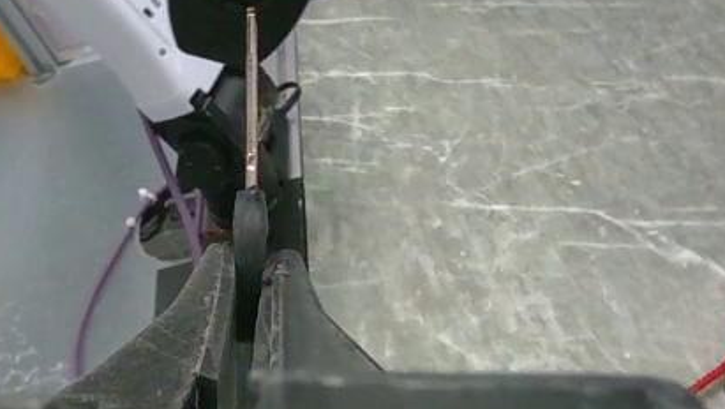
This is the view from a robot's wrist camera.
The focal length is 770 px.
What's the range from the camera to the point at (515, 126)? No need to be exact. 25 inches
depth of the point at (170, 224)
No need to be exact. 26 inches
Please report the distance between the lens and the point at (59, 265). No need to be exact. 26 inches
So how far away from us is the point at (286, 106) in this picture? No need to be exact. 26 inches
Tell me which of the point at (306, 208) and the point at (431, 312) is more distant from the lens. The point at (306, 208)
